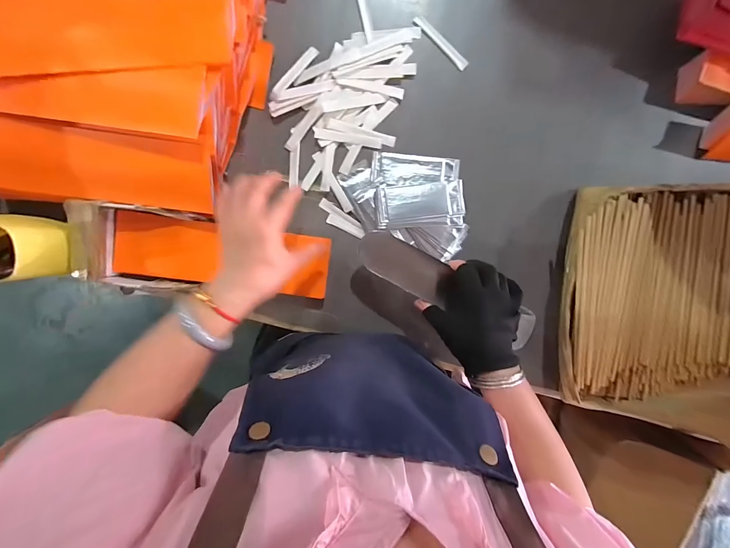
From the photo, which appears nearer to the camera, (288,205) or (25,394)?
(288,205)

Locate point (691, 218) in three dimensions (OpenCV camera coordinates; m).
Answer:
(0.446, -0.076, 0.435)

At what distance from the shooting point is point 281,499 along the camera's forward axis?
204 mm

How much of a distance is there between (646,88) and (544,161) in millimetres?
160

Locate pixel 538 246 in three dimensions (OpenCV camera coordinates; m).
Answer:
(0.257, -0.041, 0.472)

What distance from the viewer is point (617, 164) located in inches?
17.53

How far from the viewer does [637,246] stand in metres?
0.42

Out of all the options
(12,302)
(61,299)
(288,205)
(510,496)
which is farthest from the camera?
(12,302)

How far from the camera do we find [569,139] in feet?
1.48

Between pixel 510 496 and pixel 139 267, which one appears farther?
pixel 139 267

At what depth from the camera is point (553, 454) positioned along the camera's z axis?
34.1cm

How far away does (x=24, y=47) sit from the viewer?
332mm

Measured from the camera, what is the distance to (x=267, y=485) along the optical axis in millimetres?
210

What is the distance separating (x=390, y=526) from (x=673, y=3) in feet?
2.18

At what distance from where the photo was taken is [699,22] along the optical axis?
1.305ft

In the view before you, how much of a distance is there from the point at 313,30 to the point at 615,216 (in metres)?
0.47

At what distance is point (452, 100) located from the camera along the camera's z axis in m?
0.45

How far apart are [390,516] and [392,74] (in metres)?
0.48

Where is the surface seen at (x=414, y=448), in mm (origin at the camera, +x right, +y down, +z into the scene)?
(37, 131, 240)

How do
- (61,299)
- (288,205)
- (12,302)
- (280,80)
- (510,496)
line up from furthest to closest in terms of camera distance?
(12,302)
(61,299)
(280,80)
(288,205)
(510,496)

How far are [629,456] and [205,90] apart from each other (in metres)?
0.80

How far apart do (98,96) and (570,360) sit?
0.67 m

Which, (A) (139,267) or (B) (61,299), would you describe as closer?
(A) (139,267)
